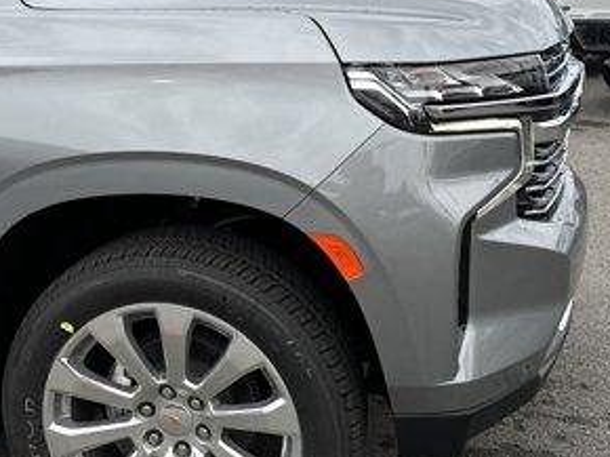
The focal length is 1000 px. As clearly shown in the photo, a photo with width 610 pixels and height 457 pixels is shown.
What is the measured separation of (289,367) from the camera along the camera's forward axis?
2194 millimetres

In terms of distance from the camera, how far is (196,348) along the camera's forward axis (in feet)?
7.60

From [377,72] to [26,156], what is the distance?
0.79 m

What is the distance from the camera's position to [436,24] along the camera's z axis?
223 cm

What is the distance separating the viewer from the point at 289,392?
222 centimetres

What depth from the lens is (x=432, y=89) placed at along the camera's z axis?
2.15m

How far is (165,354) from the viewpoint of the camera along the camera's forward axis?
2.27 m

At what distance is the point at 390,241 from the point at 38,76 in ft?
2.81

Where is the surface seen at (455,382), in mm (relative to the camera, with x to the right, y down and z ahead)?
(324, 333, 2226)

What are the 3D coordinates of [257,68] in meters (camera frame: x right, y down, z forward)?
(-0.10, -0.34, 2.14)

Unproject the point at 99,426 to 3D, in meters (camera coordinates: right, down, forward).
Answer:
(-0.49, 0.47, 2.37)

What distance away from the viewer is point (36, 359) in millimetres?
2301

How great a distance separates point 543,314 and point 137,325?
36.8 inches

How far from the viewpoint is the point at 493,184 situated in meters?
2.21

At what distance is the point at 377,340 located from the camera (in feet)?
7.23

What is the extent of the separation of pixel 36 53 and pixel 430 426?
1210 mm

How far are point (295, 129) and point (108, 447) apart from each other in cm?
96

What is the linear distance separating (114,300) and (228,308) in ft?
0.86
